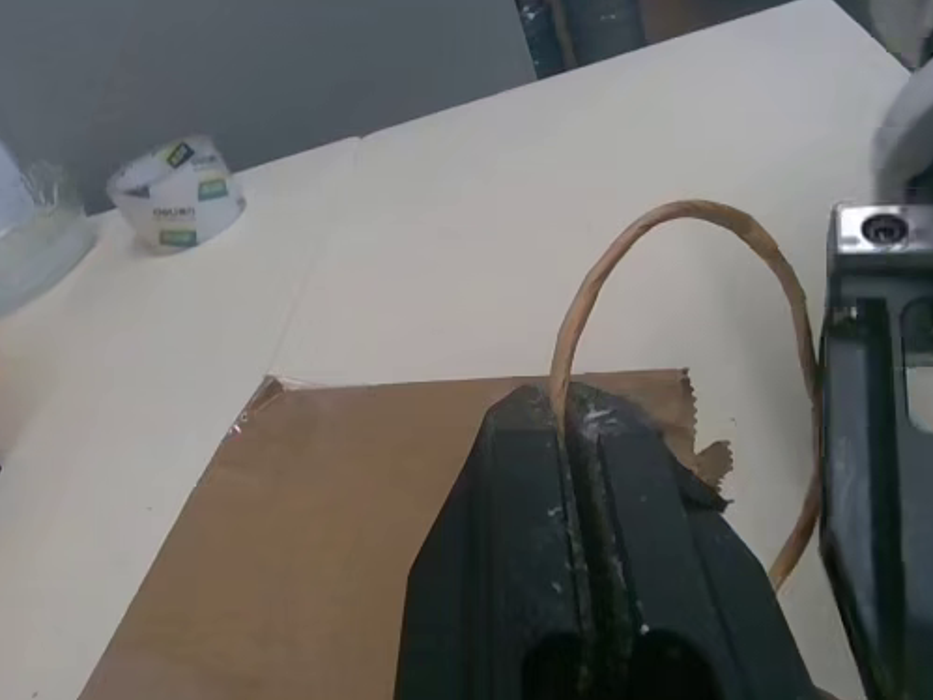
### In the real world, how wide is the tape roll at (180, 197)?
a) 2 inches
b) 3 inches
b

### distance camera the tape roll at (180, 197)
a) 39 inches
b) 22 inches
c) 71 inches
b

